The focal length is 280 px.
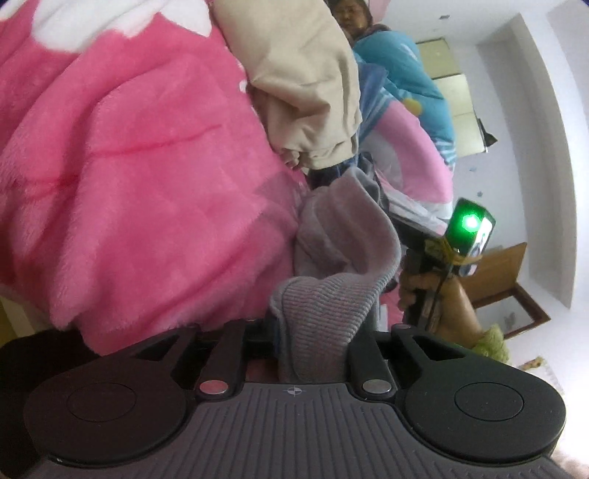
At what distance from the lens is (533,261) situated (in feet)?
7.39

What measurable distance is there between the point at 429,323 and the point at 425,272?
0.195 ft

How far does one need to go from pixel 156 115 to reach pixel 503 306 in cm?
337.3

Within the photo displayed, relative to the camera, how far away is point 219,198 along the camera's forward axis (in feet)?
0.49

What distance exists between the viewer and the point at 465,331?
0.26m

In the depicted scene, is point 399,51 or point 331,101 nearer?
point 331,101

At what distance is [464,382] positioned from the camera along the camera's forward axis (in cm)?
5.5

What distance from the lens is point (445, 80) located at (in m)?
1.67

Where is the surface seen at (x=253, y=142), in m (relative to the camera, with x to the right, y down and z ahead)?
(-0.036, -0.085, 0.218)

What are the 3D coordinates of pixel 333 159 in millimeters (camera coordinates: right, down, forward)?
(49, -114, 360)

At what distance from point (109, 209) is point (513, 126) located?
3.12 m

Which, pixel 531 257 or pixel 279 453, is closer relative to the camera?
pixel 279 453

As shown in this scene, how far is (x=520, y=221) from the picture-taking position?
7.190 feet

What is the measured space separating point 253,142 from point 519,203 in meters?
3.05

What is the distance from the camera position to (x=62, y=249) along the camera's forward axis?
0.07 metres

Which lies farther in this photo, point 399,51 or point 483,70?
point 483,70

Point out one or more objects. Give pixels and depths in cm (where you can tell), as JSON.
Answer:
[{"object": "pink fleece blanket", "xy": [147, 192], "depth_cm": 10.0}, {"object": "grey ribbed knit garment", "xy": [324, 306]}]

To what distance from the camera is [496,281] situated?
2296 millimetres
